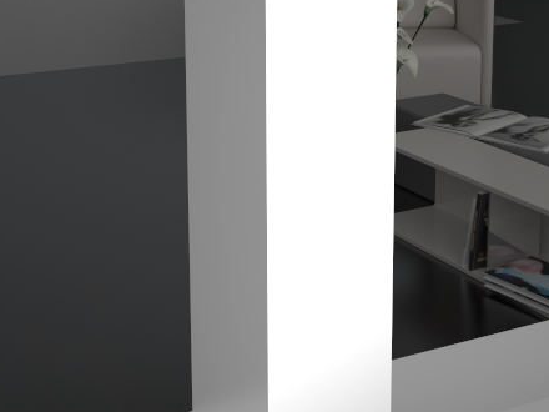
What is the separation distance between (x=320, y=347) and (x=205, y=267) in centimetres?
9

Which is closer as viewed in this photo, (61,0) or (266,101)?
(266,101)

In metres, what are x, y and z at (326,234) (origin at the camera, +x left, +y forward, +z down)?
(-0.03, 0.61, 0.01)

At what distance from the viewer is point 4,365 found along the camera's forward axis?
9.72ft

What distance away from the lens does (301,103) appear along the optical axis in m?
0.58

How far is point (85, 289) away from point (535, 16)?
553 cm

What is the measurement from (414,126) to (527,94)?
1.81 meters

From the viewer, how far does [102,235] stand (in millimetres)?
3847

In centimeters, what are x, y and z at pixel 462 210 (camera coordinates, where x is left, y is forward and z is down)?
(-66, 394, 1)

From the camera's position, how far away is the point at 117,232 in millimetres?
3867

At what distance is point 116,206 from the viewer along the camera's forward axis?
4.12 metres

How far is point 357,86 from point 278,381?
0.55 ft

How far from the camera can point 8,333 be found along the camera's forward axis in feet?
10.3

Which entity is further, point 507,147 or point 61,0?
point 61,0

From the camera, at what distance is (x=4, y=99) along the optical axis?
18.7ft

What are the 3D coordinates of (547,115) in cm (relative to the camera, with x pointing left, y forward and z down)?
(-133, 535, -44)

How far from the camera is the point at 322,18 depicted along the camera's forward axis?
0.57 m

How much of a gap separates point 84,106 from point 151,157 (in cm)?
100

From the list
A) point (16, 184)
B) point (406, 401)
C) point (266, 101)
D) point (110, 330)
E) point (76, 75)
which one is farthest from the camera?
point (76, 75)

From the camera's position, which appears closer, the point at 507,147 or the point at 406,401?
the point at 406,401

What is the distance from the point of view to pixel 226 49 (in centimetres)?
61

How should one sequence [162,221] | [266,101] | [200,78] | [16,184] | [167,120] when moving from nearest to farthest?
1. [266,101]
2. [200,78]
3. [162,221]
4. [16,184]
5. [167,120]

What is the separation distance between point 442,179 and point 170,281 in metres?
1.12
